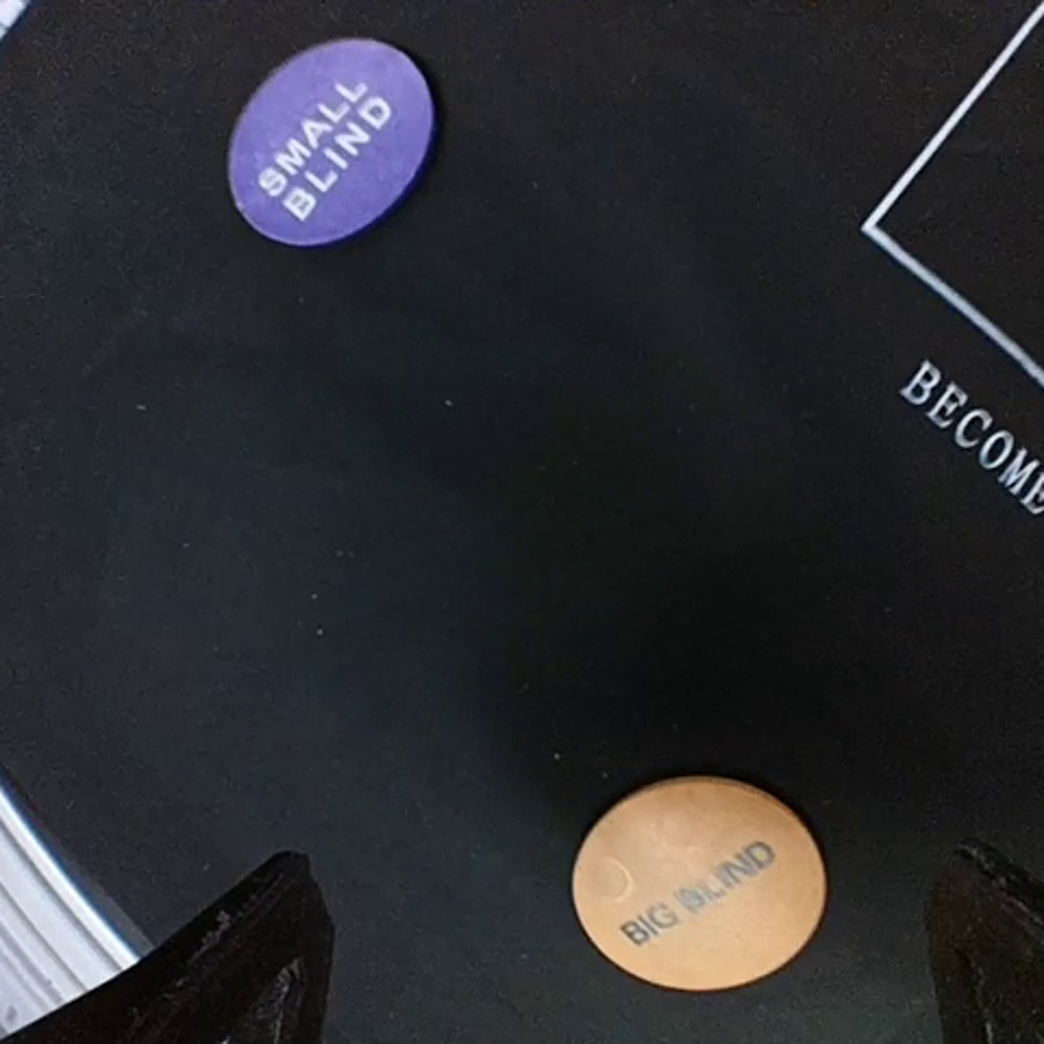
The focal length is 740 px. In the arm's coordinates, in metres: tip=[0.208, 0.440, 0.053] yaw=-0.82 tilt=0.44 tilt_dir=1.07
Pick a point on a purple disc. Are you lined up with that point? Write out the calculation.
Purple disc: pixel (333, 135)
Spot straight below the gripper: (658, 794)
Offset right in the image ≈ -0.062 m
Offset up in the image ≈ 0.132 m
Image right, in the arm's axes = (cos(yaw), sin(yaw)) = (cos(-0.82), sin(-0.82)) = (0.682, -0.731)
Image up, in the arm's axes = (-sin(yaw), cos(yaw)) = (0.731, 0.682)
Move = offset right × image right + offset up × image up = -0.062 × (0.682, -0.731) + 0.132 × (0.731, 0.682) = (0.054, 0.135) m
New position = tip + move = (0.208, 0.440) + (0.054, 0.135) = (0.262, 0.575) m
Length of the move = √(0.054² + 0.135²) = 0.145 m
Lined up (within 0.02 m)? 0.145 ≥ 0.02, so no
